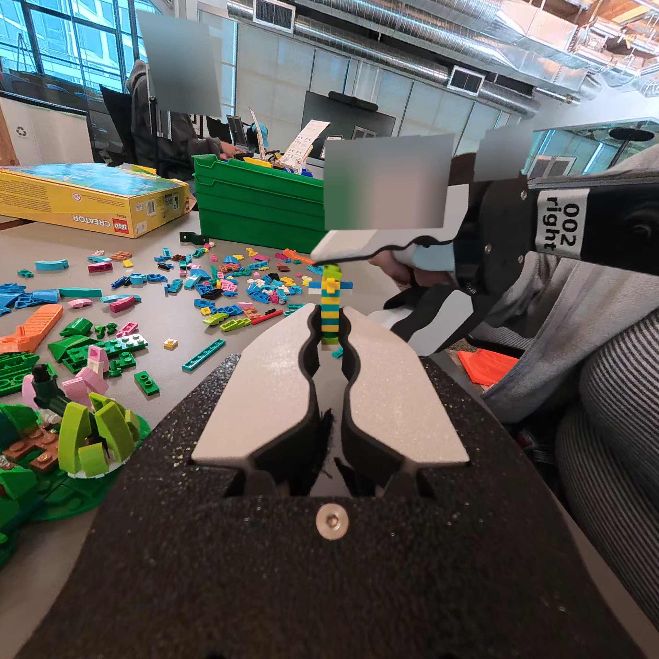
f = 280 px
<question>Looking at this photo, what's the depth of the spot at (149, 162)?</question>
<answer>172.0 centimetres</answer>
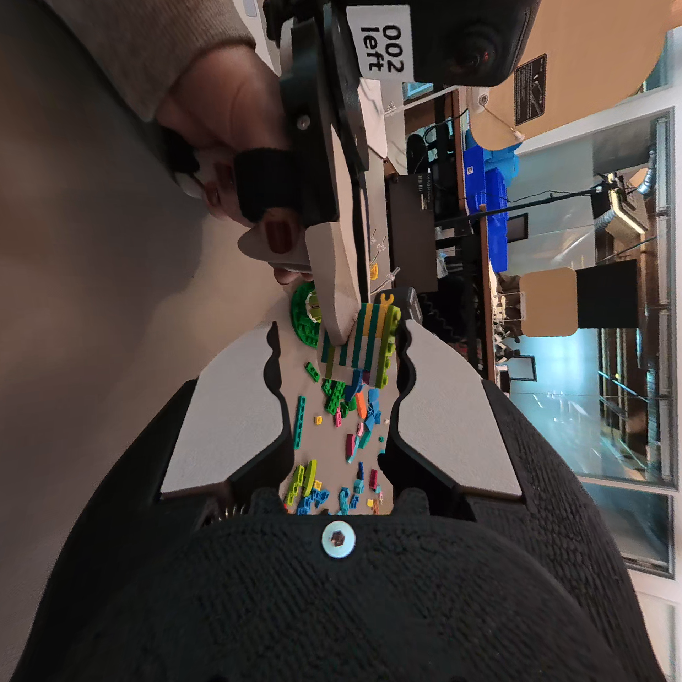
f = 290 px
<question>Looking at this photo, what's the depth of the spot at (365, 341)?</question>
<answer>13.8 centimetres</answer>
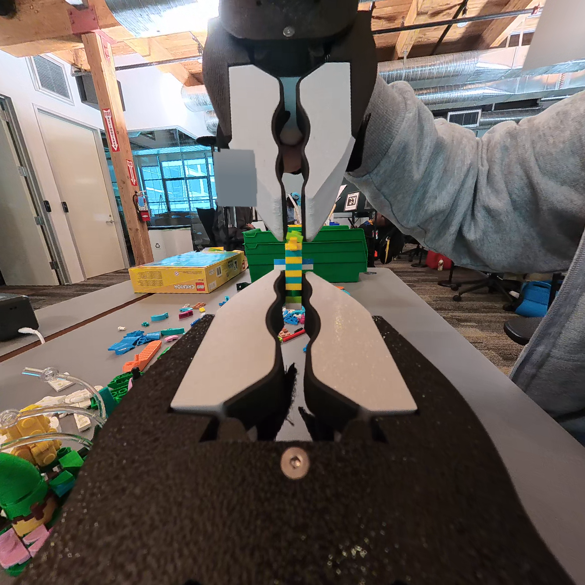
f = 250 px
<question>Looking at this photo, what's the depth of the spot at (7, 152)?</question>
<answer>315.8 centimetres</answer>
